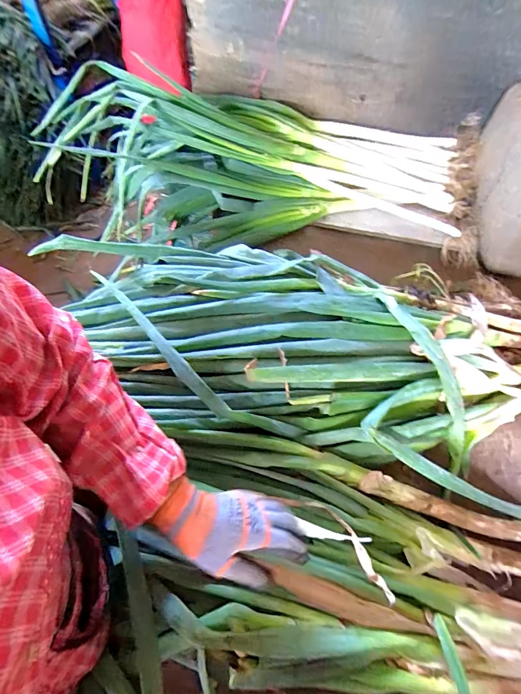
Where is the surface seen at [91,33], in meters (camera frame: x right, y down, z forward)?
(-0.946, -1.752, 2.012)

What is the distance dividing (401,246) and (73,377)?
72.7 cm

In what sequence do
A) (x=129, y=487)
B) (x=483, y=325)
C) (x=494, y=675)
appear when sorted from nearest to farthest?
(x=129, y=487)
(x=494, y=675)
(x=483, y=325)

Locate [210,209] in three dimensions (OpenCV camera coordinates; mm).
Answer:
(-112, -307, 803)

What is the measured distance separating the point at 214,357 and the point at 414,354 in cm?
31.8

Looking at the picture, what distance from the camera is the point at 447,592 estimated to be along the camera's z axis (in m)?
0.489

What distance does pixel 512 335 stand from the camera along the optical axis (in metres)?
0.629

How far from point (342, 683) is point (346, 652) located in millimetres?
41

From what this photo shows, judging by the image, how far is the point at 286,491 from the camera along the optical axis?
0.522 metres

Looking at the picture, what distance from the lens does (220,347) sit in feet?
1.775

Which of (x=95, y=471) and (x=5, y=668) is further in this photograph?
(x=95, y=471)

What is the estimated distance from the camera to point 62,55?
179.9 cm

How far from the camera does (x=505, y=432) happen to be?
61.7 cm

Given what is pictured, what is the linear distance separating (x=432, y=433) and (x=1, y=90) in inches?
87.55

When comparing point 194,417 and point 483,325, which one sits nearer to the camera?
point 194,417

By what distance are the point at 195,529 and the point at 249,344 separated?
0.868 feet

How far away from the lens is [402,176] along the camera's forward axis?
0.857 m

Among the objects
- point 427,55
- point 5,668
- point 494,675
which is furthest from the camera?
point 427,55

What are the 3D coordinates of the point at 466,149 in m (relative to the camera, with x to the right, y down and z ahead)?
(0.521, -0.500, 0.903)

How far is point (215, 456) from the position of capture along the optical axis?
523 mm

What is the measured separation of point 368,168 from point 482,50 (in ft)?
1.065

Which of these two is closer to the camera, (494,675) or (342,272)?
(494,675)

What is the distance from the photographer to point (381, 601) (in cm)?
46.0
